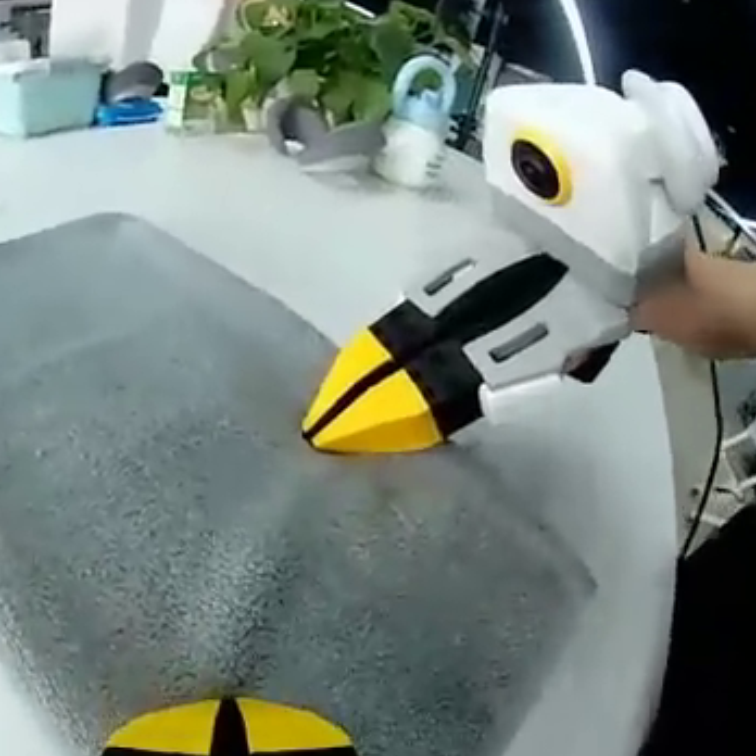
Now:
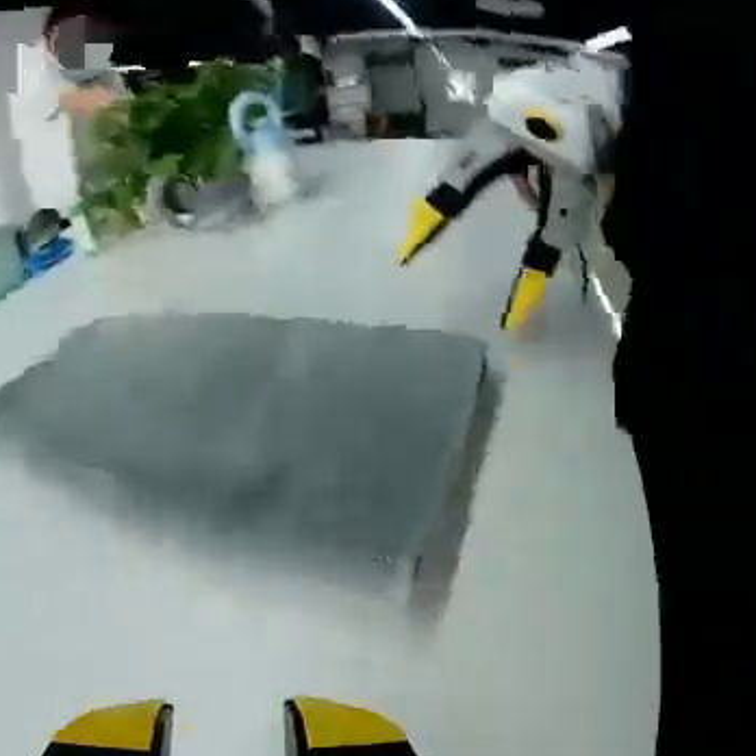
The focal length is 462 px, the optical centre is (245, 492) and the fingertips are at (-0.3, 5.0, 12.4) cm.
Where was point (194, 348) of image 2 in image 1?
[195, 311]
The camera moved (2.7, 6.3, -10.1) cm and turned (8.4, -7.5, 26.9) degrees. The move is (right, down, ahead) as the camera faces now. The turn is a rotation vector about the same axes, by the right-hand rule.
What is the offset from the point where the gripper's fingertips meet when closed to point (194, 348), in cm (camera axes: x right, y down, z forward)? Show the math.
In image 1: (195, 311)
Lens distortion: small
Without the rotation = (195, 311) rotated by (-8.4, 7.5, -26.9) degrees = (197, 411)
Shift in y = 411 - 348 = 63 px
Pixels from centre = 411 - 492 = -81 px
Depth = (focal length * move down - pixels from centre * move ahead) / shift = (462 * 6.3 - (-81) * (-10.1)) / 63 = (2910.6 - 818.1) / 63 = 2092.5 / 63 = 33.2 cm
Right of the camera: about -3.8 cm
Down from the camera: about -10.7 cm
Offset = (right, down, depth) - fingertips = (-3.8, -10.7, 33.2) - (-0.3, 5.0, 12.4) = (-3.5, -15.7, 20.8) cm
Would closing now pinch that exact spot? no
